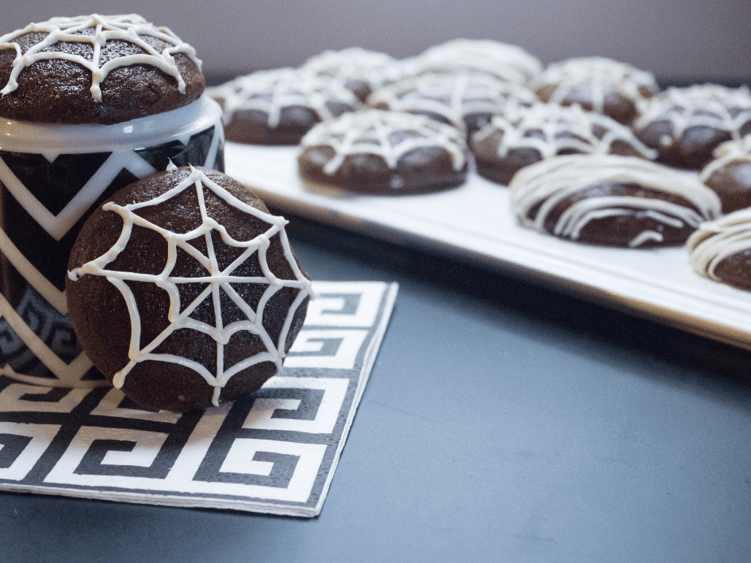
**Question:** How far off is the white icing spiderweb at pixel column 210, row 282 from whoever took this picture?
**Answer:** Approx. 38.5 cm.

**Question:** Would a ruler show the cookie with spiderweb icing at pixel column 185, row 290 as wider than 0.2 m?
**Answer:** No.

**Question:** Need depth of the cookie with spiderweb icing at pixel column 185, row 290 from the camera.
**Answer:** Approx. 38.4 cm.

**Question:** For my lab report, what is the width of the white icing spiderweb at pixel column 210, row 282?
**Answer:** Approx. 6.6 cm.

